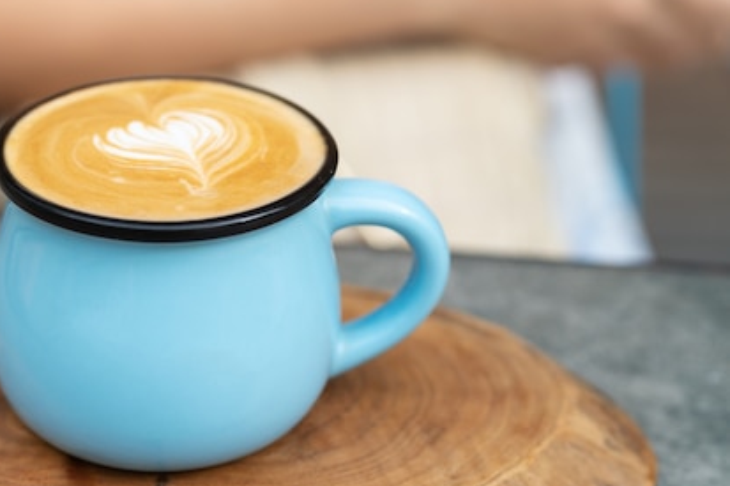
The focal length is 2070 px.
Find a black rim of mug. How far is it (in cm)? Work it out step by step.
Location: (163, 228)
Edge pixels: (0, 186), (333, 175)
Span in pixels = sqrt((333 - 0)**2 + (186 - 175)**2) = 333 px
True span ~ 7.9 cm
Depth = focal length * true span / span in pixels = 2070 * 7.9 / 333 = 49.1 cm
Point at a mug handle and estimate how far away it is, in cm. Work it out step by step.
Location: (418, 281)
Edge pixels: (386, 349), (389, 184)
Span in pixels = sqrt((389 - 386)**2 + (349 - 184)**2) = 165 px
True span ~ 4.3 cm
Depth = focal length * true span / span in pixels = 2070 * 4.3 / 165 = 53.9 cm
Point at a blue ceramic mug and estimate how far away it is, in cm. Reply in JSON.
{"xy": [182, 269], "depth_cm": 49.5}
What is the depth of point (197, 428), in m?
0.51
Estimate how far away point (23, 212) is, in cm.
50.8
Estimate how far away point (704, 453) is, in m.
0.58
